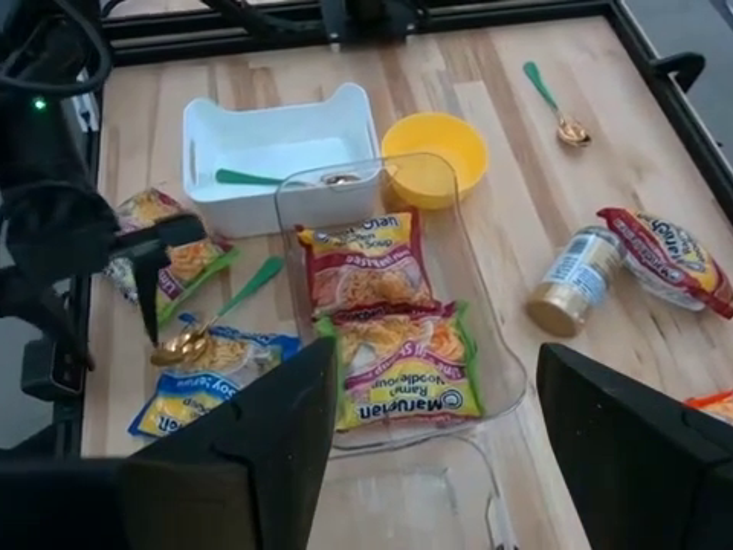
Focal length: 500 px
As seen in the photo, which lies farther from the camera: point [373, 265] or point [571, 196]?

point [571, 196]

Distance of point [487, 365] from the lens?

48.8 centimetres

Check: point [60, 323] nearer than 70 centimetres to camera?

yes

